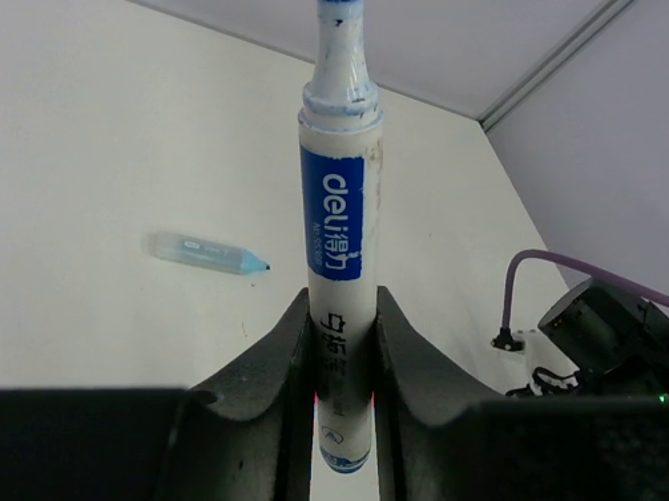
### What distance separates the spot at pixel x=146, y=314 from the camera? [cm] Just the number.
39.3

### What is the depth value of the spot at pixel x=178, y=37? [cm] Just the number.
59.5

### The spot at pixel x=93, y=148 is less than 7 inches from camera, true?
No

